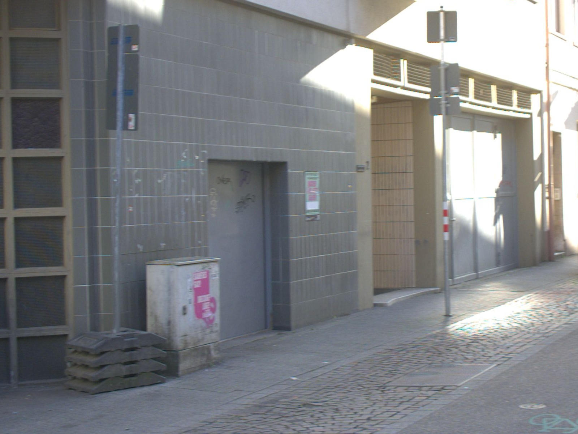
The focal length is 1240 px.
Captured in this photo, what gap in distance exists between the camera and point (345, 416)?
9.00m

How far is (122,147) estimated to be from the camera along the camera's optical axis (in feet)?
35.3

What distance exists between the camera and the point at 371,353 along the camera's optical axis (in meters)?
12.7

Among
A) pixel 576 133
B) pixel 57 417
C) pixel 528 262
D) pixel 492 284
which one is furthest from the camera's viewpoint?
pixel 576 133

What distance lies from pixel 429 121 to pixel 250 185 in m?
6.11

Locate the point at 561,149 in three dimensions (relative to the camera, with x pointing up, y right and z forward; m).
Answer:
(1.41, 5.72, 26.00)

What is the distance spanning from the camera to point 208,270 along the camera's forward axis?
11.3 meters

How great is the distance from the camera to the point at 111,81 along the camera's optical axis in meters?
10.7

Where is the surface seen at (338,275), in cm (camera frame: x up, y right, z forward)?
(-72, 61, 1523)

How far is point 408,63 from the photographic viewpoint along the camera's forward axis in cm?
1772

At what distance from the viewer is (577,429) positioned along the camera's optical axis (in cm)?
794

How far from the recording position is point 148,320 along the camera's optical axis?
11.1 meters

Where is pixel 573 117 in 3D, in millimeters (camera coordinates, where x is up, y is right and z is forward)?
(2212, 6371, 27722)

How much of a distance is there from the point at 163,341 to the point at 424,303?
7.54 metres

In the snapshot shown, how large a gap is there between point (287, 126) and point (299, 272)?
1664 millimetres

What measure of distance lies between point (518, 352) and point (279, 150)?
11.3ft

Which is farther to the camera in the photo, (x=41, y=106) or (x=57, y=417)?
(x=41, y=106)

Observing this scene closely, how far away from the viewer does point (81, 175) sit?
34.8 ft

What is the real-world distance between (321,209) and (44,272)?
487 centimetres

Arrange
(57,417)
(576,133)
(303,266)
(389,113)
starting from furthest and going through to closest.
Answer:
(576,133)
(389,113)
(303,266)
(57,417)

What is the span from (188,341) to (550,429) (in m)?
3.88

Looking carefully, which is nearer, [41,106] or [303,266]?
[41,106]

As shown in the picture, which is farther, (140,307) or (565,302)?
(565,302)
